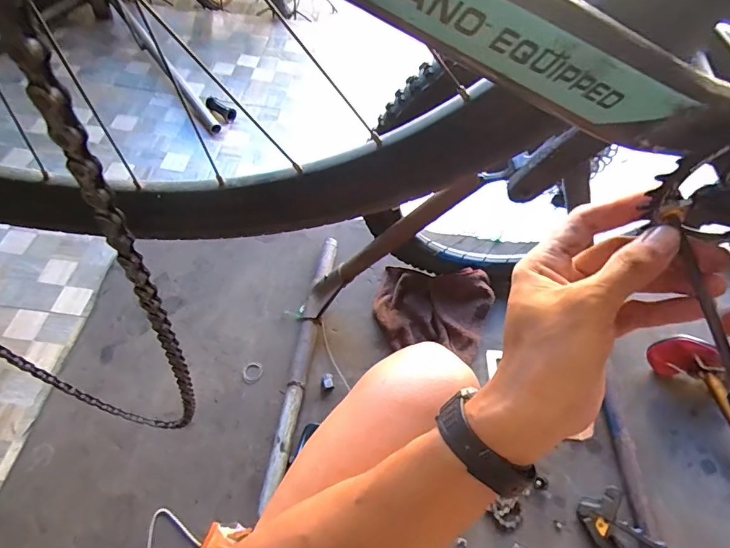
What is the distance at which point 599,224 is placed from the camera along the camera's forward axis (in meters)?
0.268

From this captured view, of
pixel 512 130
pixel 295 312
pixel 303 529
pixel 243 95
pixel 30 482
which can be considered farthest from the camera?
pixel 243 95

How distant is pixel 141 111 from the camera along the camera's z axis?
4.592ft

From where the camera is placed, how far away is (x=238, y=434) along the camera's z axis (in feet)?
2.877

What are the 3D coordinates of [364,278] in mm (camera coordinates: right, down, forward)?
(-1, 10, 1083)

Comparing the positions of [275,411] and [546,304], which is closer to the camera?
[546,304]

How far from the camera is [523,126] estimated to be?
247 millimetres

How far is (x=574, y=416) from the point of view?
0.249 meters

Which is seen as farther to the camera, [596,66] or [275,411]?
[275,411]

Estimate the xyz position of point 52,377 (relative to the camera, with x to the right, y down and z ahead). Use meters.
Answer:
(-0.266, 0.089, 0.379)

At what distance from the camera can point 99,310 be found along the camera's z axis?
3.204ft

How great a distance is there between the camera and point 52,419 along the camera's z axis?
0.830 metres

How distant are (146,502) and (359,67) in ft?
6.092

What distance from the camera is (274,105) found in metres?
1.532

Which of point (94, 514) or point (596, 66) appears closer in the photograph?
point (596, 66)

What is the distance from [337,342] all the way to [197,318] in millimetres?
317

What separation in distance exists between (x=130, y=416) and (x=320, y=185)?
32.7 cm

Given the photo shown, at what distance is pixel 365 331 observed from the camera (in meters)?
1.035

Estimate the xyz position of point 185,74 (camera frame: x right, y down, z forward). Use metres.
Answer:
(-0.589, -0.654, 1.471)

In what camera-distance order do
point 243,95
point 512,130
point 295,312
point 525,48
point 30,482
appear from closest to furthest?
point 525,48
point 512,130
point 30,482
point 295,312
point 243,95

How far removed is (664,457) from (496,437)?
0.932m

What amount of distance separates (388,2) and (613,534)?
999mm

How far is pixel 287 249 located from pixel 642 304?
0.929 meters
